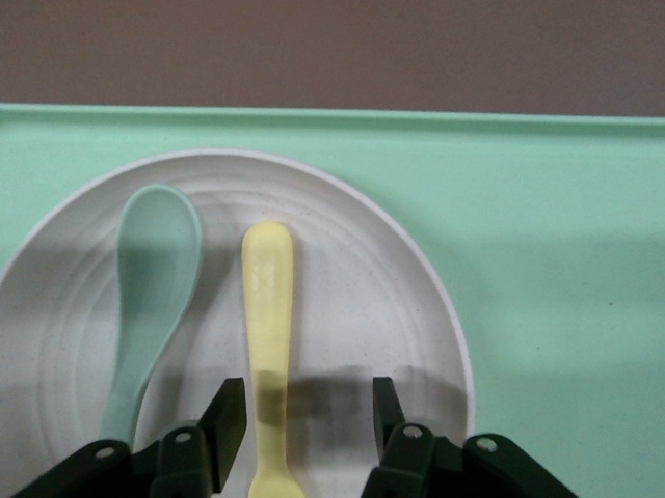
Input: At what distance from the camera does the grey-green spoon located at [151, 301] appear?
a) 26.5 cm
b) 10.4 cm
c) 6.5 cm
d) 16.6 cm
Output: d
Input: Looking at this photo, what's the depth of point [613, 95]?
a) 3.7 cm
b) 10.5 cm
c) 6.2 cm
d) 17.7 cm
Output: d
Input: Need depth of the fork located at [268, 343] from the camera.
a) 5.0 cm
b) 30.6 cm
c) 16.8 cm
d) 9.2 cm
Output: c
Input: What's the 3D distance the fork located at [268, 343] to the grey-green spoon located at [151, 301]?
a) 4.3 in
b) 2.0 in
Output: b
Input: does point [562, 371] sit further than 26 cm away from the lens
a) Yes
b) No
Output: b
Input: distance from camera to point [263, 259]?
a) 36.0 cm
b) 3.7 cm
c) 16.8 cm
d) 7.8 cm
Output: c
